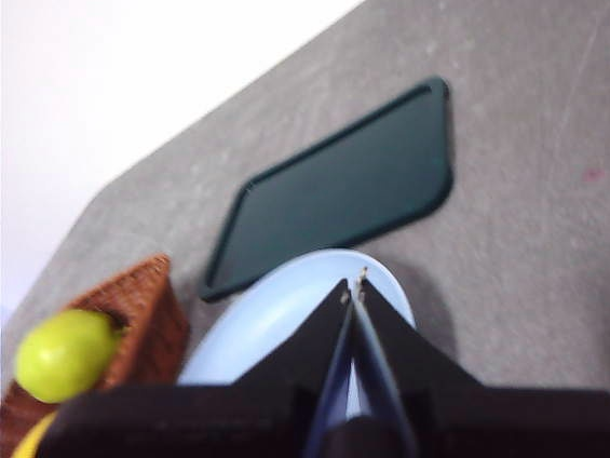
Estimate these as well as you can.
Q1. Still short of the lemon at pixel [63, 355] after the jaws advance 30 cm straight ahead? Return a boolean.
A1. False

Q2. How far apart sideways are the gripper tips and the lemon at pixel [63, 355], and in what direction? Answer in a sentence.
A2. The TCP must translate sideways to align with the lemon at pixel [63, 355], by 24.3 cm left.

